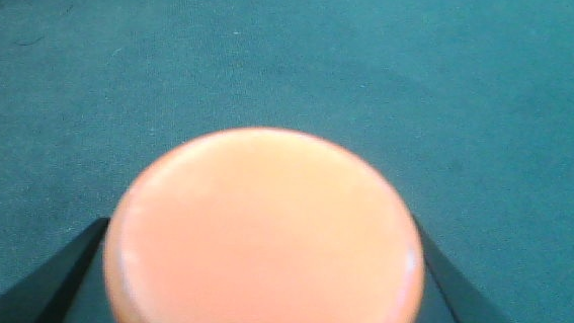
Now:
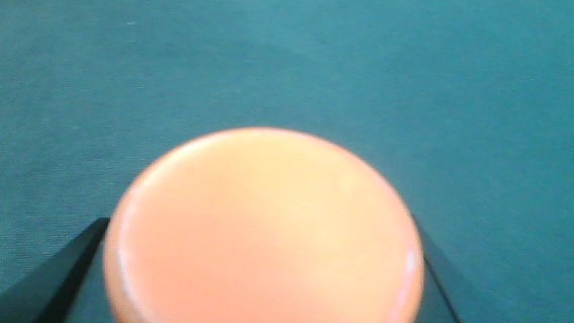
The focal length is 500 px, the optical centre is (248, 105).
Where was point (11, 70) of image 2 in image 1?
[115, 73]
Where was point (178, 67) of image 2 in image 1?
[286, 85]
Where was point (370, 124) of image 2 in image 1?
[502, 172]
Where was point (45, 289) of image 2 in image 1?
on the gripper
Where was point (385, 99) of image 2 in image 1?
[518, 145]
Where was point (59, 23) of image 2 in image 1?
[162, 27]
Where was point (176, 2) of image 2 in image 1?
[282, 13]
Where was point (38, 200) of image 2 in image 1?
hidden
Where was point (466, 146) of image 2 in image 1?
out of view
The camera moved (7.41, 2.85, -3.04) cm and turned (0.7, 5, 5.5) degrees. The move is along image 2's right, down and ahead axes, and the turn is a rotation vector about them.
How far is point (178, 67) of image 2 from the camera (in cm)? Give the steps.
Same point in image 1: (286, 85)
Lens distortion: small
Without the rotation = (286, 85) rotated by (-0.7, -5, -5.5) degrees = (241, 90)
Shift in x = 241 - 178 = 63 px
Pixels from centre = 241 - 248 = -7 px
Depth = (focal length × move right - pixels from centre × move ahead) / shift = (500 × 7.41 - (-7) × (-3.04)) / 63 = (3705 - 21.28) / 63 = 3683.72 / 63 = 58.5 cm
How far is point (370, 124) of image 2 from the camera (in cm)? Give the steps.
Same point in image 1: (502, 172)
Lens distortion: small
Without the rotation = (502, 172) rotated by (-0.7, -5, -5.5) degrees = (455, 154)
Shift in x = 455 - 370 = 85 px
Pixels from centre = 455 - 248 = 207 px
Depth = (focal length × move right - pixels from centre × move ahead) / shift = (500 × 7.41 - 207 × (-3.04)) / 85 = (3705 - (-629.28)) / 85 = 4334.28 / 85 = 51.0 cm
